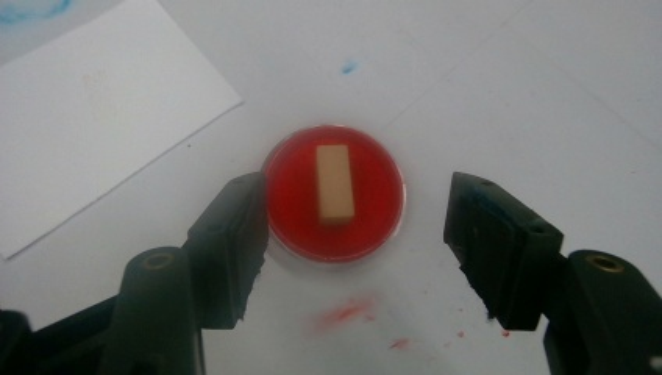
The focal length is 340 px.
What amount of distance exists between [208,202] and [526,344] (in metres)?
0.187

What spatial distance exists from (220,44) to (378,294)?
0.181 m

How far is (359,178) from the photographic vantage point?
0.185 m

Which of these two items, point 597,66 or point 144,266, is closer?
point 144,266

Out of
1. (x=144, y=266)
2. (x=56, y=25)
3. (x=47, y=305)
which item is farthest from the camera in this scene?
(x=56, y=25)

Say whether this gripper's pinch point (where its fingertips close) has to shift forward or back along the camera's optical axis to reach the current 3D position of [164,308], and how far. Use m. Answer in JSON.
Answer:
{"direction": "back", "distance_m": 0.055}

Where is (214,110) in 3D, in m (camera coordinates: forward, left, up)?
(0.203, 0.069, 0.046)

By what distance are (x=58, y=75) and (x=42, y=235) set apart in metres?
0.096

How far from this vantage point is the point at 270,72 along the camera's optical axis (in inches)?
8.44

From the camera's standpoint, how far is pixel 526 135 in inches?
8.64

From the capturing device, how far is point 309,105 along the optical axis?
0.210 meters

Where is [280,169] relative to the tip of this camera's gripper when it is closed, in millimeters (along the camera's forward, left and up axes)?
(70, 36, 16)

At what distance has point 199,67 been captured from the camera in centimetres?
21.1

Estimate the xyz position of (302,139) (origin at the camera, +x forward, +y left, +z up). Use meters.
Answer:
(0.187, 0.016, 0.026)

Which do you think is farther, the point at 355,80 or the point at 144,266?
the point at 355,80

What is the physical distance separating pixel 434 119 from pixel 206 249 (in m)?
0.181

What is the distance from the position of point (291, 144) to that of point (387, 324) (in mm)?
108

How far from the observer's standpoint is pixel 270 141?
200mm

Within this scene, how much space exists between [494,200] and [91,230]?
0.190 meters

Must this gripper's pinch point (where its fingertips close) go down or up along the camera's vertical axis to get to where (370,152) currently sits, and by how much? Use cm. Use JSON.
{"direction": "up", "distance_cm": 2.6}

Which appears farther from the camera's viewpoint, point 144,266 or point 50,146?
point 50,146

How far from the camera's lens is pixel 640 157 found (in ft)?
0.732

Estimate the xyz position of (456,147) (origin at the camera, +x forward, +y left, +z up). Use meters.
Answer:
(0.211, -0.079, 0.025)

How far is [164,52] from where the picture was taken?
0.695 feet

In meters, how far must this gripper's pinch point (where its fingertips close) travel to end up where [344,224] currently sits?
0.064

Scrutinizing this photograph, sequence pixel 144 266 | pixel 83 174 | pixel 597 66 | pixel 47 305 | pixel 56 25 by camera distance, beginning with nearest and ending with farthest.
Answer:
pixel 144 266 → pixel 47 305 → pixel 83 174 → pixel 56 25 → pixel 597 66

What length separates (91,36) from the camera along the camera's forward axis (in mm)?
210
